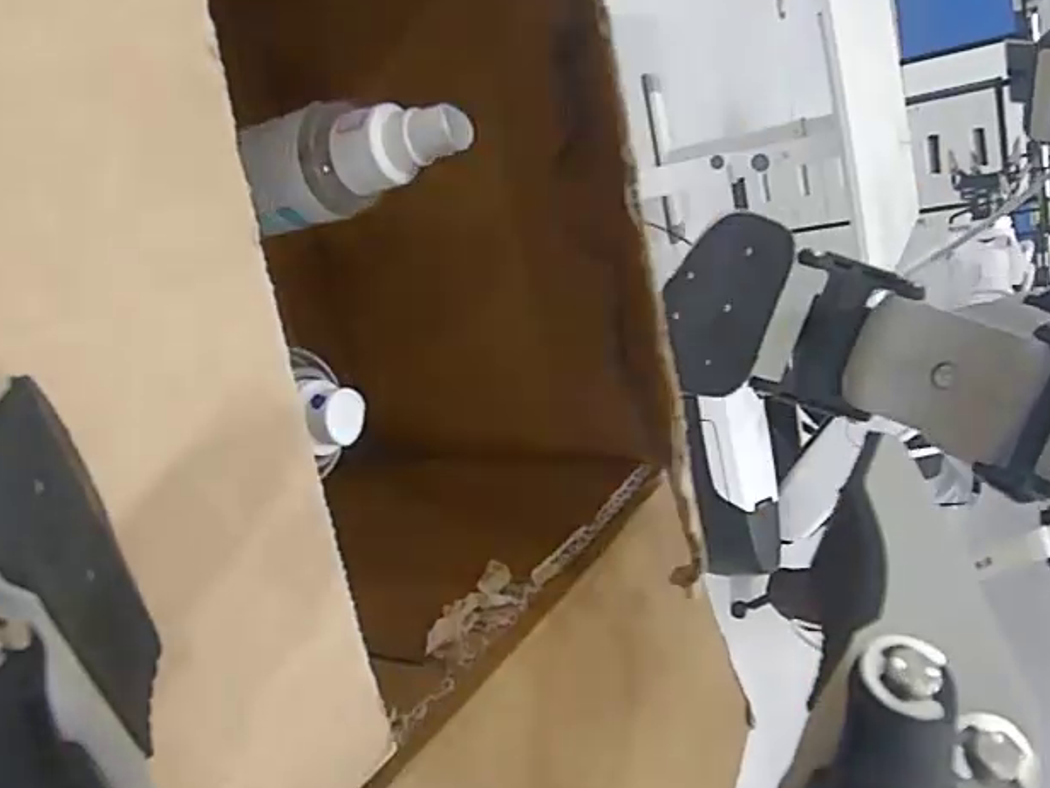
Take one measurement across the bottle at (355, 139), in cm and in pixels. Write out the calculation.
Actual size ≈ 3.3 cm
Edge pixels: (346, 103), (373, 202)
Size in the image = sqrt((373 - 346)^2 + (202 - 103)^2) = 103 px
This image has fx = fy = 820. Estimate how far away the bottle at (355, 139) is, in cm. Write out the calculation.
Distance from the camera = focal length * actual size / size in the image = 820 * 3.3 / 103 = 26.3 cm
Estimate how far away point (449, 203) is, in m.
0.35
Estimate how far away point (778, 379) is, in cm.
26.4
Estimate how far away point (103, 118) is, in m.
0.13
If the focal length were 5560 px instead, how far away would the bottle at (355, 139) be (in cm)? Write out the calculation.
Distance from the camera = focal length * actual size / size in the image = 5560 * 3.3 / 103 = 178.1 cm
